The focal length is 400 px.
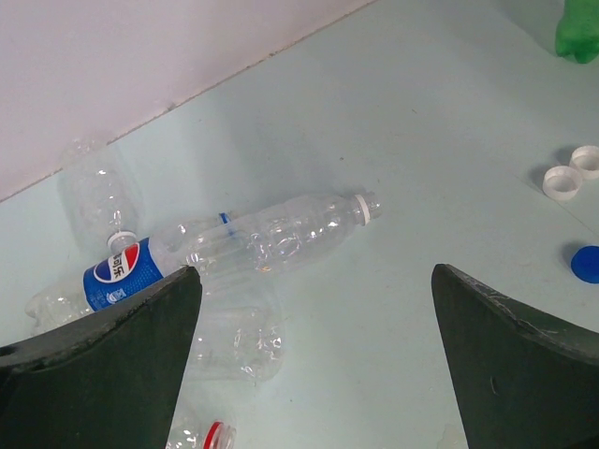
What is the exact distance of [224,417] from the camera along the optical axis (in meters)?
0.355

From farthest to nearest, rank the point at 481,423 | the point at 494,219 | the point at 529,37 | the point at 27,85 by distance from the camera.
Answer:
the point at 27,85
the point at 529,37
the point at 494,219
the point at 481,423

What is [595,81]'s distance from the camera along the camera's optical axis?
0.415m

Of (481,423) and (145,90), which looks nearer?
(481,423)

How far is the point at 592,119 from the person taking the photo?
0.394 m

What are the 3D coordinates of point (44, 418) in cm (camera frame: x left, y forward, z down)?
(4.0, 6.5, 3.1)

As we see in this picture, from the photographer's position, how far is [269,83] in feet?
1.907

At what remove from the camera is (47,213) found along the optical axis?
57.8cm

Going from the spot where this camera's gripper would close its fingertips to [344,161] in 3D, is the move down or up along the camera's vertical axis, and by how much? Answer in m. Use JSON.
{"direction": "up", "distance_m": 0.091}

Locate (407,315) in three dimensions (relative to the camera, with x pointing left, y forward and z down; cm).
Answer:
(-9.6, 35.3, 8.1)

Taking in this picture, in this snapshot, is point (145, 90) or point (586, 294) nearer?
point (586, 294)

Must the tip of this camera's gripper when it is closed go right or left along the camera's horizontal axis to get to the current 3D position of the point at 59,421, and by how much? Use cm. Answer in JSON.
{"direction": "left", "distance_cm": 4.5}

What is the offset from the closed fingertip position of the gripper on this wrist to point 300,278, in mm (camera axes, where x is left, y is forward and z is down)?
(3, 255, 36)

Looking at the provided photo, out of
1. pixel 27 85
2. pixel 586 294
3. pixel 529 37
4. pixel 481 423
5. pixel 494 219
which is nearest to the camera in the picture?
pixel 481 423

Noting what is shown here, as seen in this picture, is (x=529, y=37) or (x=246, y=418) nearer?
(x=246, y=418)

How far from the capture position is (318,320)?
376mm

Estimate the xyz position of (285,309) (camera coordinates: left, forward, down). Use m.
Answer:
(0.013, 0.392, 0.082)

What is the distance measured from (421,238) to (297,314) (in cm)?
14.1

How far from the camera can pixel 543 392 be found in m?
0.071

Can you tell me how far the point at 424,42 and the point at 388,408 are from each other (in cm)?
45.6

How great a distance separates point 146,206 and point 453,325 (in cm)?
47.7

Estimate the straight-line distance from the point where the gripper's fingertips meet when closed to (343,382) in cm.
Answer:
22.6

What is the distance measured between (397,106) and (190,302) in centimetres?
41.6

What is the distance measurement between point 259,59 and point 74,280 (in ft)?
1.371

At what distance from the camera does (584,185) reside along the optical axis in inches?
14.24

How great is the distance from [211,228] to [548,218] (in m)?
0.326

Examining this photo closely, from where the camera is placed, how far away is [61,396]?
0.069 m
